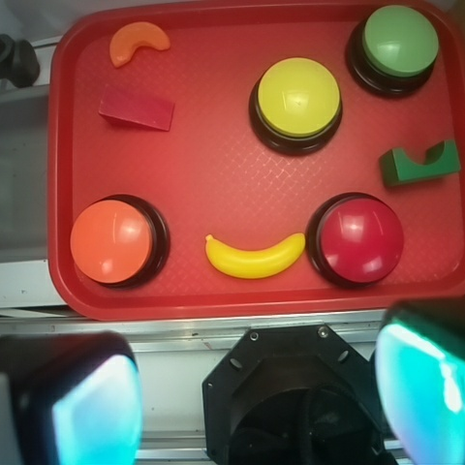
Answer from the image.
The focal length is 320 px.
Q: After rotating the image a quarter turn to the left, would the red button at pixel [359, 238] sit above or below the red wedge block at pixel [138, 110]?
a: above
b: below
A: a: above
Q: Which of the red button at pixel [359, 238] or the red wedge block at pixel [138, 110] could be slid right, as the camera sees it, without getting any closer to the other?
a: the red wedge block
b: the red button
A: b: the red button
